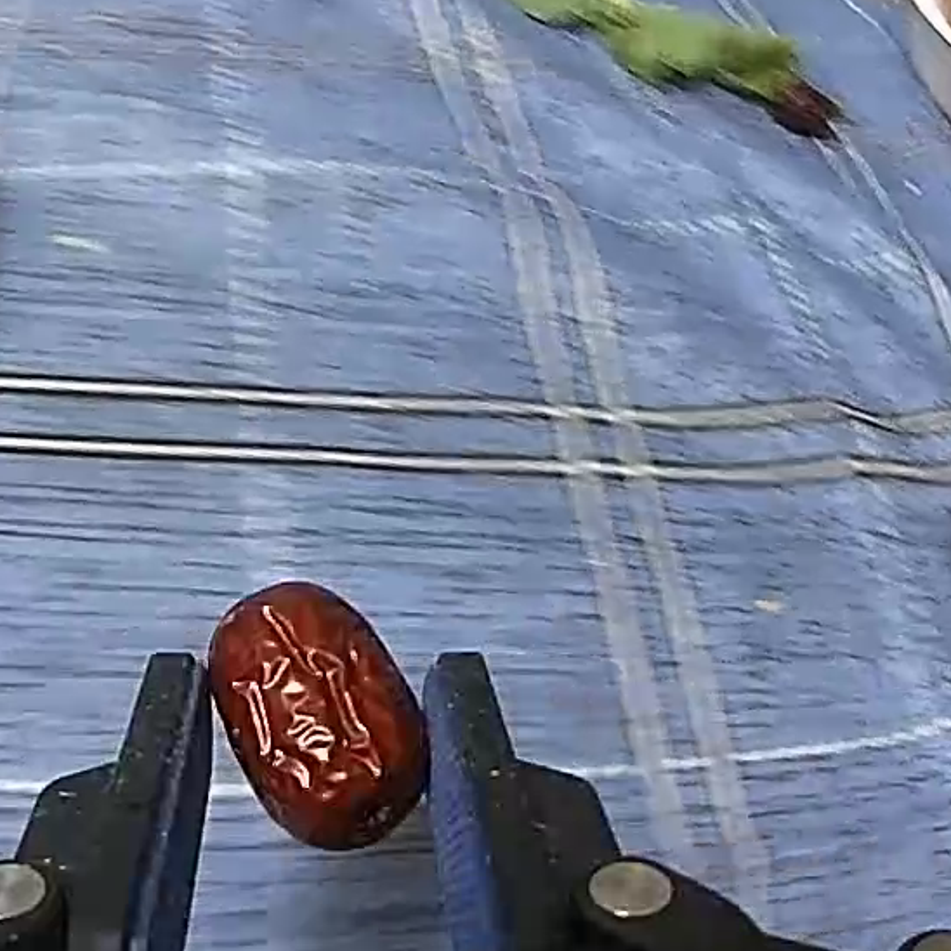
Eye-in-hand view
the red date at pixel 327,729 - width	2.1 cm.
